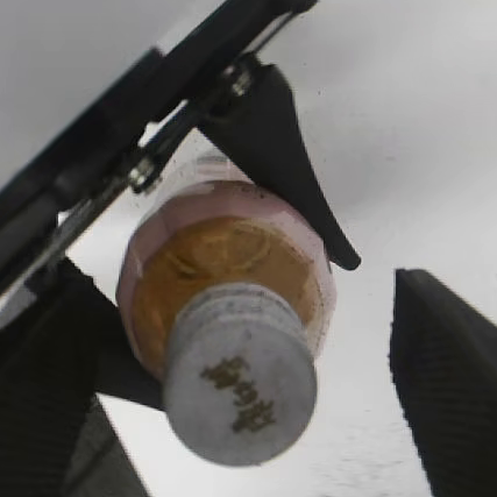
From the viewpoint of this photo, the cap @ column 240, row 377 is ten centimetres away.
